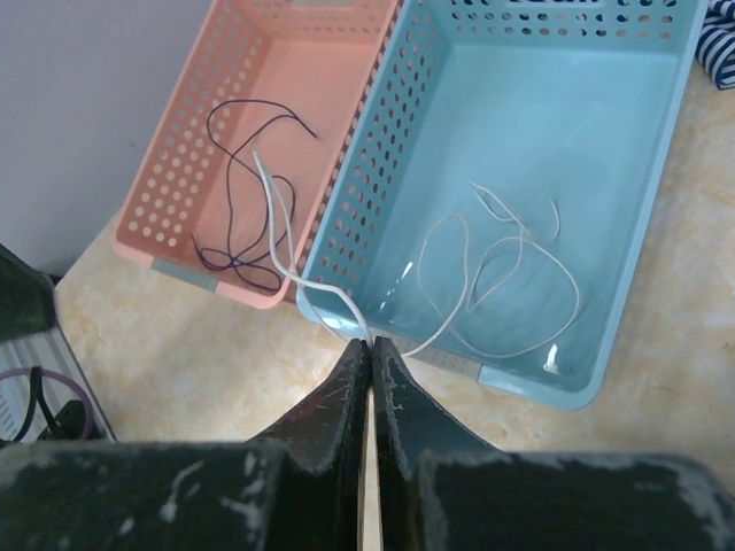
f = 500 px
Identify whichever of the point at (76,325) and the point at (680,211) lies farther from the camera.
point at (76,325)
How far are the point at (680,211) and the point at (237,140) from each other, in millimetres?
425
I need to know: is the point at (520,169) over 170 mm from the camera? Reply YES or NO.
YES
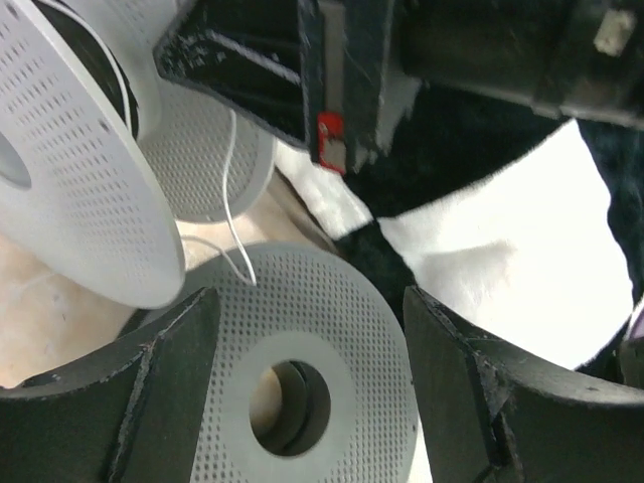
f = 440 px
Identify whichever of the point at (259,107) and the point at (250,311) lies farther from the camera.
point at (250,311)
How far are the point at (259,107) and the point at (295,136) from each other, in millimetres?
20
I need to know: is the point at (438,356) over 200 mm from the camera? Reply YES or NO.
NO
